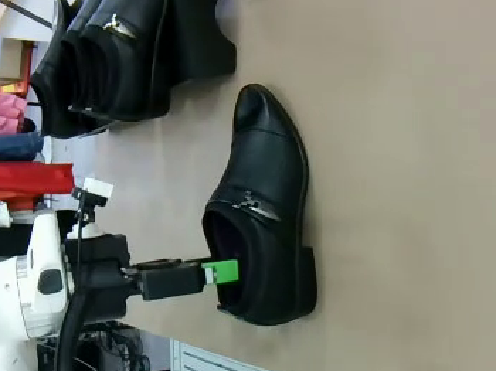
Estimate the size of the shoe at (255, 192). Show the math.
Physical span ~ 26.4 cm
Endpoints: (247, 85), (265, 324)
Apparent span = sqrt((265 - 247)**2 + (324 - 85)**2) = 240 px
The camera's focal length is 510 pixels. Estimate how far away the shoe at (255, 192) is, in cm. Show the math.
Distance from the camera = focal length * physical span / apparent span = 510 * 26.4 / 240 = 56.1 cm
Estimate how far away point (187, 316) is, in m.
0.78
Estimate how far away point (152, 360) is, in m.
3.08
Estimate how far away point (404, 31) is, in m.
0.42
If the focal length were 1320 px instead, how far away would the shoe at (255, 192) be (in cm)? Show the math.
Distance from the camera = focal length * physical span / apparent span = 1320 * 26.4 / 240 = 145.2 cm
